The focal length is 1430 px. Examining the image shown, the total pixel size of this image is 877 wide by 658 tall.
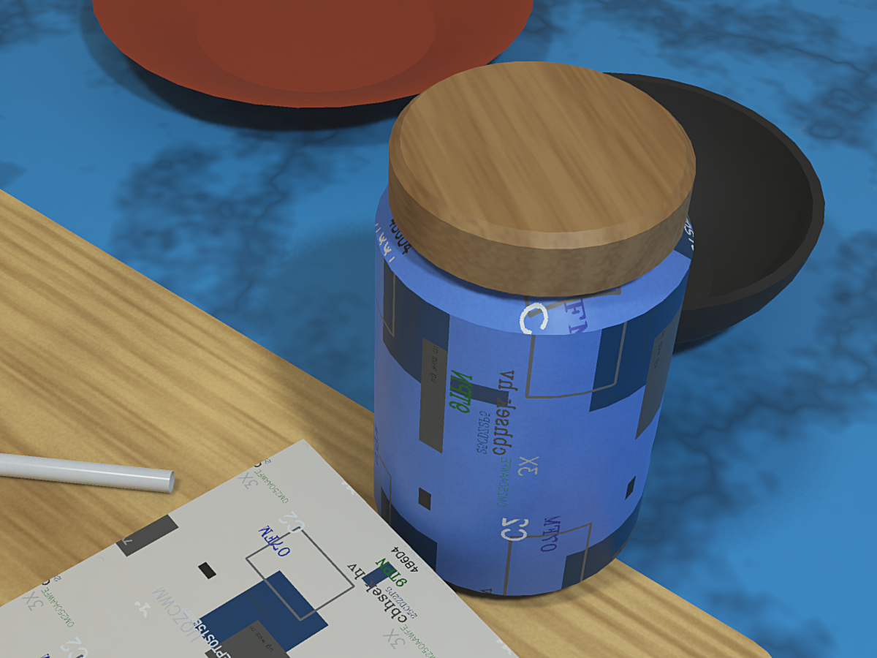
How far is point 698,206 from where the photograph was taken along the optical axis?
406 mm

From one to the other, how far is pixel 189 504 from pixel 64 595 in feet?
0.109

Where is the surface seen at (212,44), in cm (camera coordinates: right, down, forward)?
(-7.3, -9.3, 46.5)

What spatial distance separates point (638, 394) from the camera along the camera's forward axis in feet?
0.912

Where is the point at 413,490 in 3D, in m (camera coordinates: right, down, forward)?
(-0.005, 0.034, 0.299)

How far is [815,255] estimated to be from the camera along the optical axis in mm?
405

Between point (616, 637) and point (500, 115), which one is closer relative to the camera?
point (500, 115)

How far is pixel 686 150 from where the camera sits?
0.263 m

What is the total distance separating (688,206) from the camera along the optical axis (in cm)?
26.3

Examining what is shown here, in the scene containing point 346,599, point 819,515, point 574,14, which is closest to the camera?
point 346,599

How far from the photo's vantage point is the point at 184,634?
0.286 meters

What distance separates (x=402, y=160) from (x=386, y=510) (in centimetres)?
9.1

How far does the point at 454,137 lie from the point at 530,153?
14 millimetres

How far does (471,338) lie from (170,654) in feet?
0.291

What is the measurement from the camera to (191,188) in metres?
0.417

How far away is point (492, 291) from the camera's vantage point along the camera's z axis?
0.256m

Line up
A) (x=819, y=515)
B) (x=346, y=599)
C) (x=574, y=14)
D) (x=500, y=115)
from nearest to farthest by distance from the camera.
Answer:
(x=500, y=115) → (x=346, y=599) → (x=819, y=515) → (x=574, y=14)

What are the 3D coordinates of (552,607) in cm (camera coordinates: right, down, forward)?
(2.5, 6.1, 31.4)

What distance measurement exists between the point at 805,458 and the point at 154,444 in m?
0.158

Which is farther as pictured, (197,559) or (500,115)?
(197,559)

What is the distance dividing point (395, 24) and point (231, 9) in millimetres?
56

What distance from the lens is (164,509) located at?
13.00 inches
